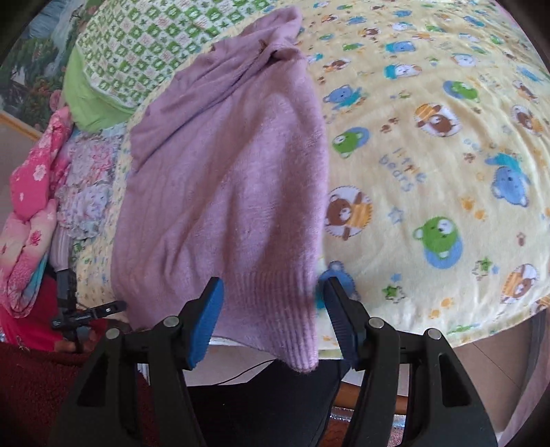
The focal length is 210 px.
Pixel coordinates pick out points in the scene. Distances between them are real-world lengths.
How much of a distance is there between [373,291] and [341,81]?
0.186 metres

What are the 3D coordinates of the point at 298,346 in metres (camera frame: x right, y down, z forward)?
(0.017, 0.078, 0.121)

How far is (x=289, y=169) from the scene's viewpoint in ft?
0.501

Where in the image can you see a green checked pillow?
[144, 51]

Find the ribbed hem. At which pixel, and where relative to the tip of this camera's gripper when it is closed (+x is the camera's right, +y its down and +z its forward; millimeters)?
(275, 309), offset (0, 18, 1)

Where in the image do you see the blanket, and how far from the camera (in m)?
(429,154), 0.104 m

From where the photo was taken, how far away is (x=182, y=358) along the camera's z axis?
6.1 cm

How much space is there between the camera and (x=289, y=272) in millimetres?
126

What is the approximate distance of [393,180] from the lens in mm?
116

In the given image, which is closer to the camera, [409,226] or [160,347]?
[160,347]

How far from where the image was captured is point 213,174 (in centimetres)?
22.5

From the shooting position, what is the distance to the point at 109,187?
0.576 m

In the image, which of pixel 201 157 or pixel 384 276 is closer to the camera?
pixel 384 276

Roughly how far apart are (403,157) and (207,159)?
0.732ft

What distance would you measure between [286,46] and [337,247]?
282 millimetres

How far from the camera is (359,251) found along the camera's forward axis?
4.65 inches

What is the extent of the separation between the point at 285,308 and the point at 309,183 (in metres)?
0.084

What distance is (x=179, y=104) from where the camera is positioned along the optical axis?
36.0 cm

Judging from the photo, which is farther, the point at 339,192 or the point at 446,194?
the point at 339,192

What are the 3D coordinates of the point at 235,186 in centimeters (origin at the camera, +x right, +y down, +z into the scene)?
(-2.9, -3.1, 16.3)

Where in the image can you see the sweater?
(226, 179)
